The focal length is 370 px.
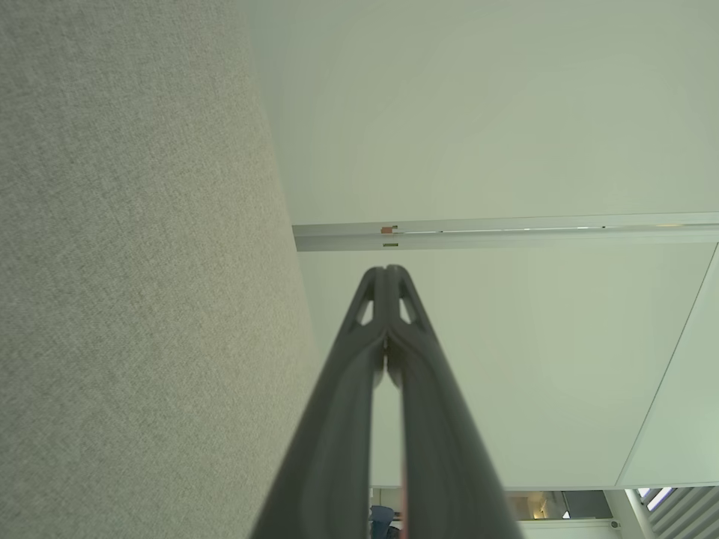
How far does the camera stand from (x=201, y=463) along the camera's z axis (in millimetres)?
262

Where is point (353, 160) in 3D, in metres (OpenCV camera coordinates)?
(-0.009, -0.222, 0.731)

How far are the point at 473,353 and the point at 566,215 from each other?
445 millimetres

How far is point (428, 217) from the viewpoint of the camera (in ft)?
2.574

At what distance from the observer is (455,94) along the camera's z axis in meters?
0.632

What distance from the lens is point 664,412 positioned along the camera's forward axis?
103.1cm

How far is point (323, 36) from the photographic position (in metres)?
0.607

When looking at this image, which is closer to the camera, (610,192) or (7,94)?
(7,94)

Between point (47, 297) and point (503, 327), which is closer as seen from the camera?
point (47, 297)

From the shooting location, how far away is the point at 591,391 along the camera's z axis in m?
1.024

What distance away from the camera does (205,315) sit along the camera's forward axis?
0.269 m

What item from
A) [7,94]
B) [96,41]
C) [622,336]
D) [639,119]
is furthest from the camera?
[622,336]

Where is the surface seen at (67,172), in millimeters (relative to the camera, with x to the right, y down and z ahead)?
(-133, -44, 163)

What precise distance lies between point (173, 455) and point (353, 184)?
61.4 centimetres

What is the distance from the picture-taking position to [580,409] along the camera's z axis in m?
1.067

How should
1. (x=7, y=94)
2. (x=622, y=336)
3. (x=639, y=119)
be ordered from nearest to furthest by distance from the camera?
(x=7, y=94) → (x=639, y=119) → (x=622, y=336)

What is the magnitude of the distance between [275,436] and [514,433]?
3.335ft

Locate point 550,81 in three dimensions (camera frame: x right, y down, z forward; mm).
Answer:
(330, -323, 595)

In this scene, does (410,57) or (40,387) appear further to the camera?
(410,57)

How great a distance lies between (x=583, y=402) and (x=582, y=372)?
5.13 inches

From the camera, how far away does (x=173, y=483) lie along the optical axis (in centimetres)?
23.5

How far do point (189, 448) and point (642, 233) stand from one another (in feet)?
2.874

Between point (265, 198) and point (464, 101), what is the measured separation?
444 mm
